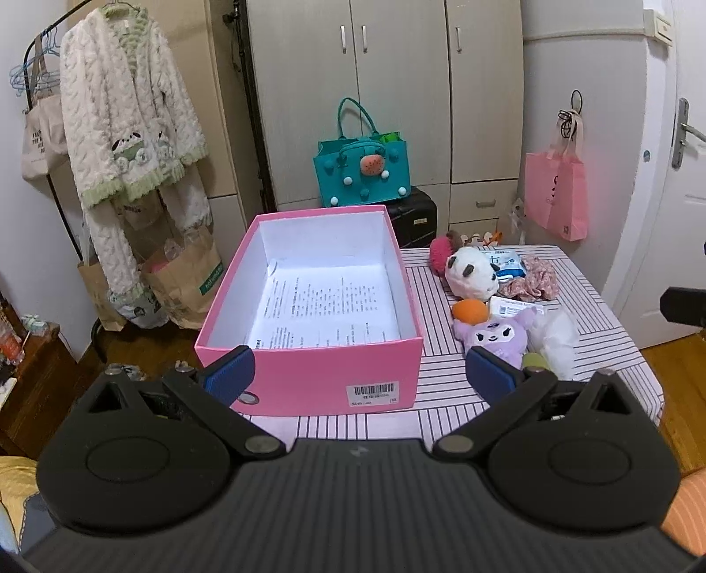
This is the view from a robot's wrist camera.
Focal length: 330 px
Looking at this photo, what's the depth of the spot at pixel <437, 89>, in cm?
106.4cm
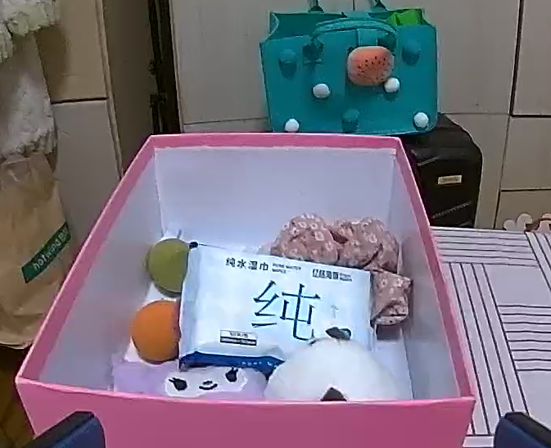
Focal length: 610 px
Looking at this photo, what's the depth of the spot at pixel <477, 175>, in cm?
108.9cm
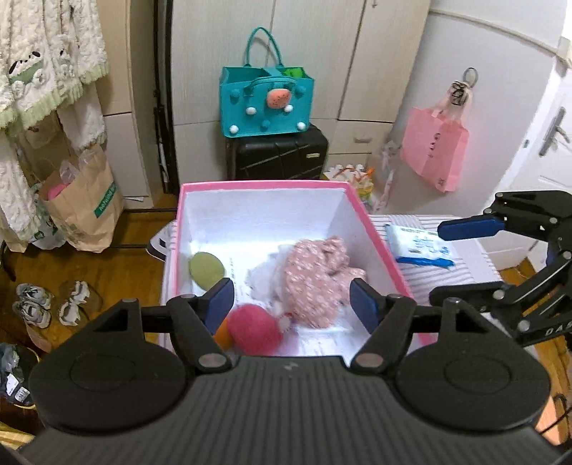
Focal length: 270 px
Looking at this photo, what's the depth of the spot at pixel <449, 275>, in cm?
39.3cm
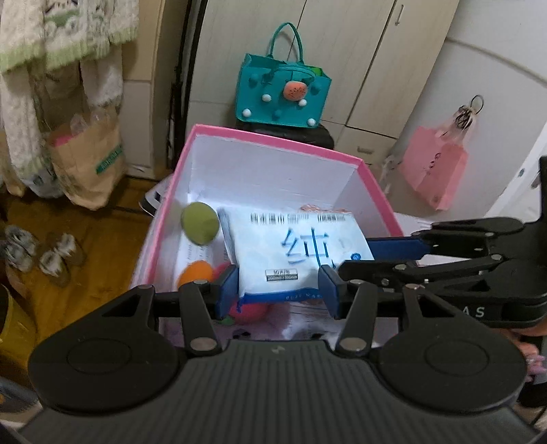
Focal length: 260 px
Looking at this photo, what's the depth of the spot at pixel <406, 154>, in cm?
104.9cm
